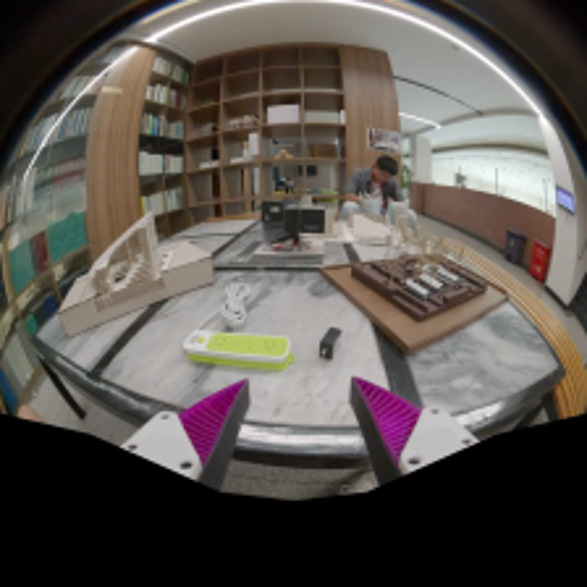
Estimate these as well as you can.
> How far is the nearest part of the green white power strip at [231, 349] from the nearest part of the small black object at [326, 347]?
About 5 centimetres
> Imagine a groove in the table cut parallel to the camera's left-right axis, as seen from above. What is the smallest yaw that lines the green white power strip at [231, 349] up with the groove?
About 4 deg
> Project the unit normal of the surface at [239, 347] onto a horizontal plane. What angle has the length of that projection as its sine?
About 2 deg
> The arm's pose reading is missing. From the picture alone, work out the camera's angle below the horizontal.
About 28 deg
